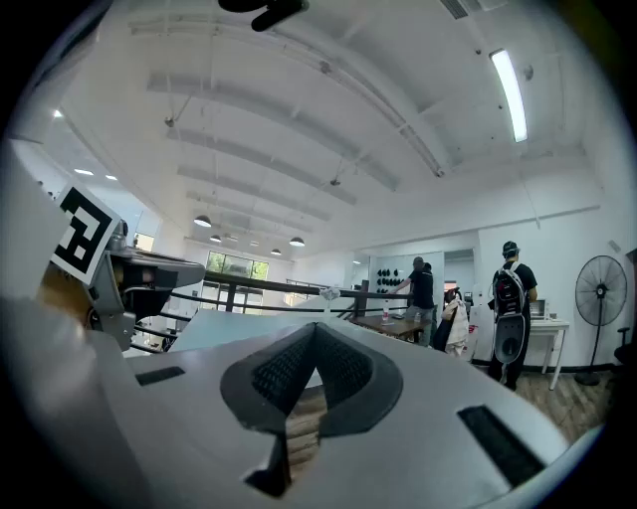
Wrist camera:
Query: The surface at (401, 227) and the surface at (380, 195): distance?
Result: 1.22 m.
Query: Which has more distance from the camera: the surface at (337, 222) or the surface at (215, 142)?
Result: The surface at (337, 222).
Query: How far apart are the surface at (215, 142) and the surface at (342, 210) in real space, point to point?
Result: 4.12 m.
